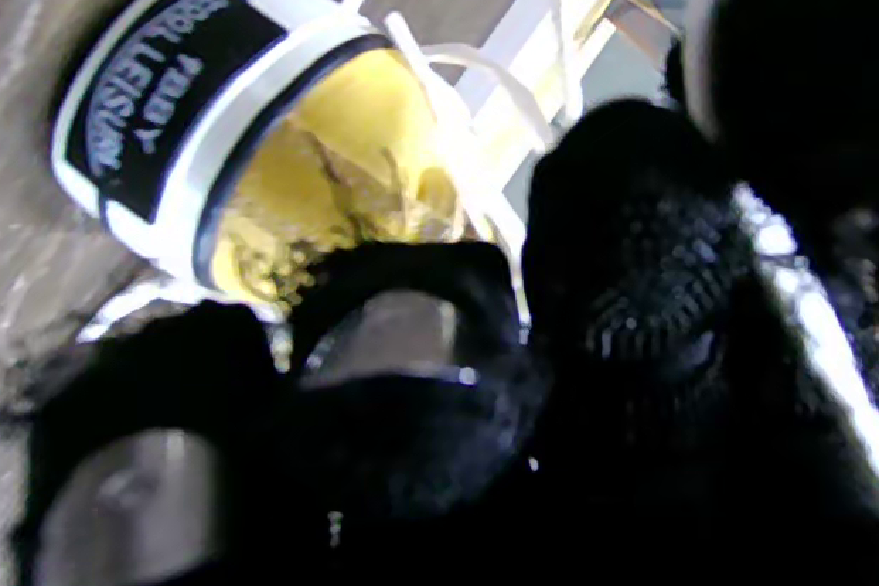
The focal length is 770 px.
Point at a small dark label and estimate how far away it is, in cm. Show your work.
Location: (201, 31)
Edge pixels: (110, 51), (198, 114)
Size in pixels = √((198 − 110)² + (114 − 51)²) = 108 px
Real size ≈ 1.8 cm
Depth = focal length × real size ÷ size in pixels = 770 × 1.8 ÷ 108 = 12.8 cm
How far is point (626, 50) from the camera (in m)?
0.439
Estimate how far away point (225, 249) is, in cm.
14.3
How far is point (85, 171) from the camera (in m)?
0.141
